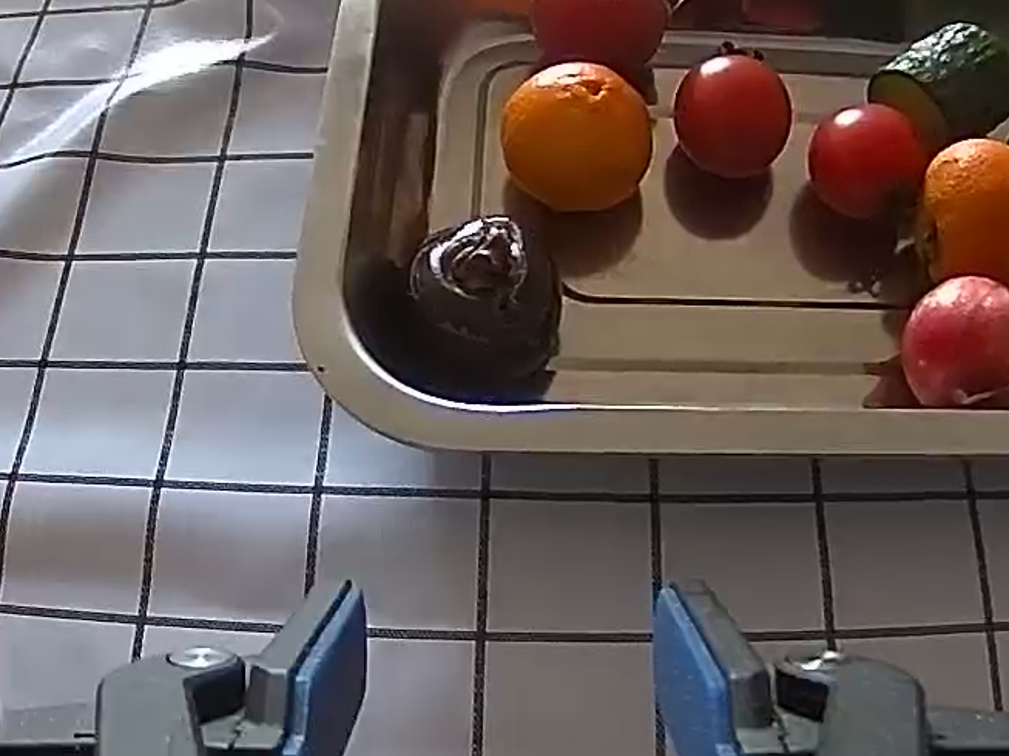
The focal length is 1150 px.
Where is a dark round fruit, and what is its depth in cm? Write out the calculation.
Pixel: (485, 290)
Endpoints: (461, 224), (513, 381)
Apparent size = sqrt((513 - 461)^2 + (381 - 224)^2) = 165 px
Physical size ≈ 4.1 cm
Depth = focal length * physical size / apparent size = 1150 * 4.1 / 165 = 28.6 cm
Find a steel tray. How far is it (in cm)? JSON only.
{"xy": [733, 318], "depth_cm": 30.5}
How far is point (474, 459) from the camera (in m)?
0.285
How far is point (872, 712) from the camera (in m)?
0.088
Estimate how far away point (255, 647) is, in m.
0.260
